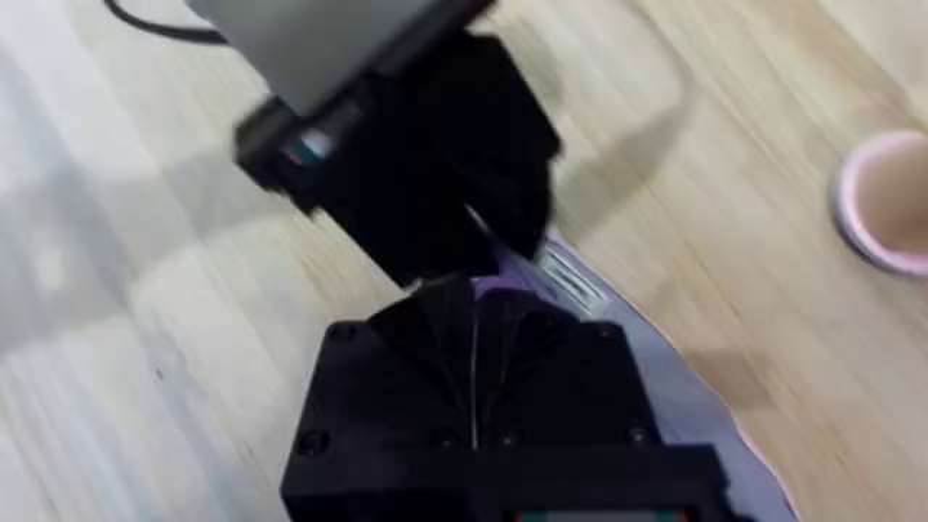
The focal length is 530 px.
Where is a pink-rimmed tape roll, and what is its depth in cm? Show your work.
Location: (880, 181)
Edges: (880, 135), (880, 266)
Size in pixels = 266 - 135 = 131 px
Actual size ~ 7.6 cm
Distance from the camera = focal length * actual size / size in pixels = 530 * 7.6 / 131 = 30.7 cm
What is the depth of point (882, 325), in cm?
30.0
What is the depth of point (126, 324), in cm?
33.4
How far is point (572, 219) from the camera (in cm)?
32.4
